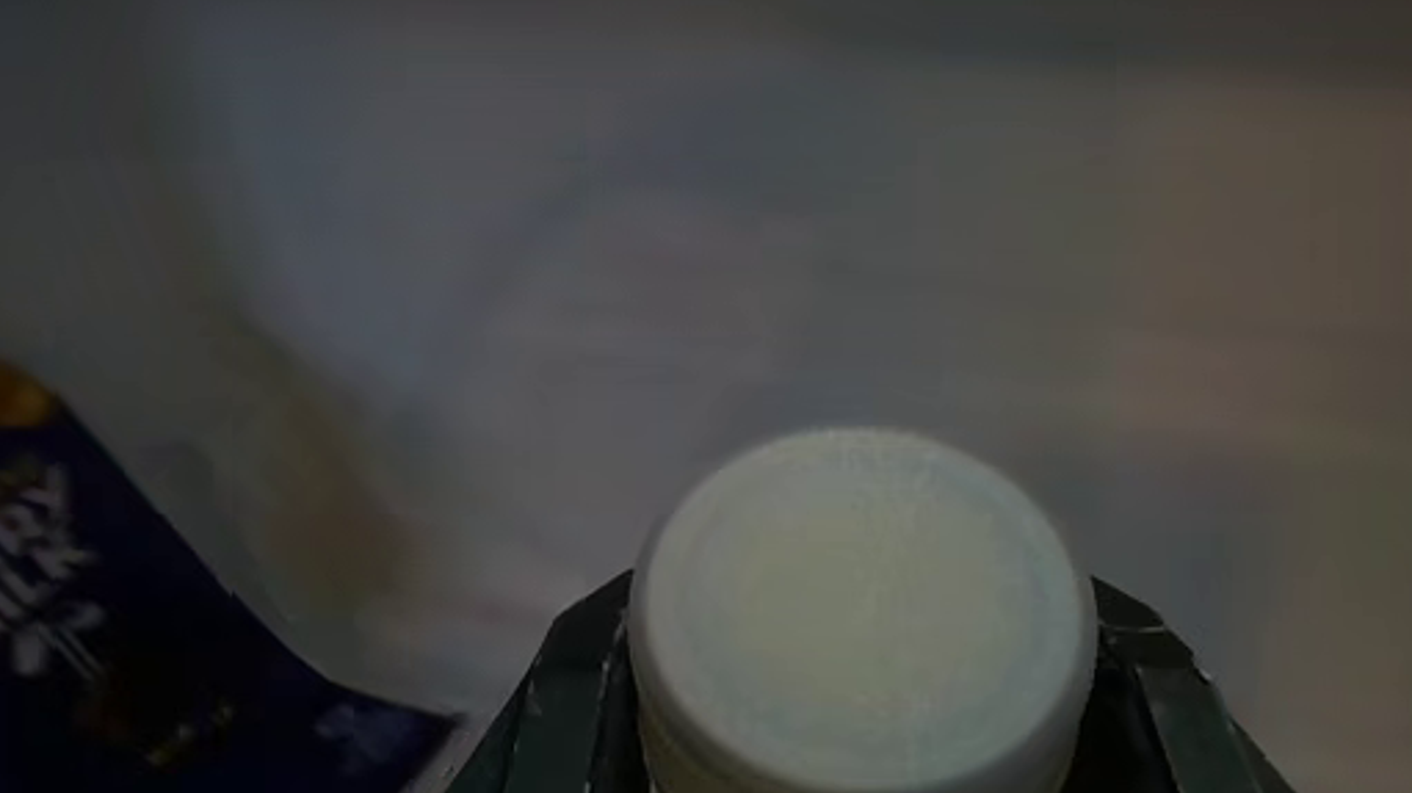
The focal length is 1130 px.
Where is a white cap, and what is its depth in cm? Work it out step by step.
Location: (857, 623)
Endpoints: (636, 668), (1092, 668)
Size in the image = 1092 − 636 = 456 px
True size ≈ 3.2 cm
Depth = focal length × true size / size in the image = 1130 × 3.2 / 456 = 7.9 cm
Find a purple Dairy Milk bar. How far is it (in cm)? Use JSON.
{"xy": [45, 650], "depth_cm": 16.1}
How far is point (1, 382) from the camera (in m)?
0.155
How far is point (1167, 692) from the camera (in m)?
0.080
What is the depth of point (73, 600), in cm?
16.3
